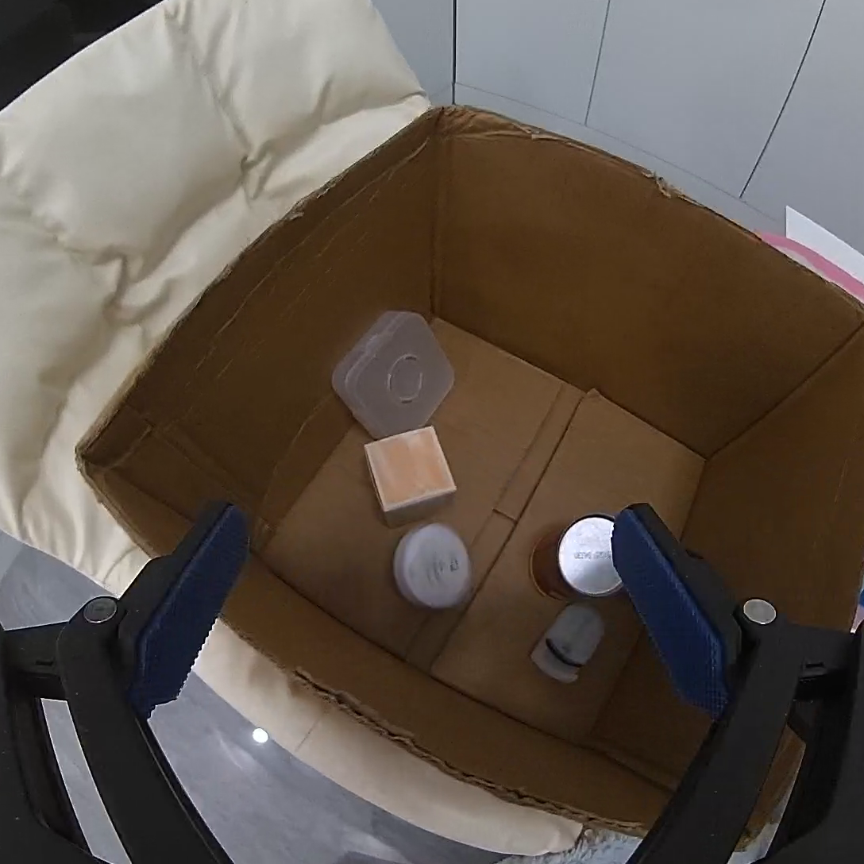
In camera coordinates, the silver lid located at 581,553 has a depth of 28.4 centimetres.
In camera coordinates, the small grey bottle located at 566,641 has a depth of 29.5 centimetres.
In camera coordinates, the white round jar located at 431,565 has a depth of 30.5 centimetres.
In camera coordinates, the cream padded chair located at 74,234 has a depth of 25.0 centimetres.
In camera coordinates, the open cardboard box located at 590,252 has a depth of 29.6 centimetres.
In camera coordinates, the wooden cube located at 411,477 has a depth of 32.6 centimetres.
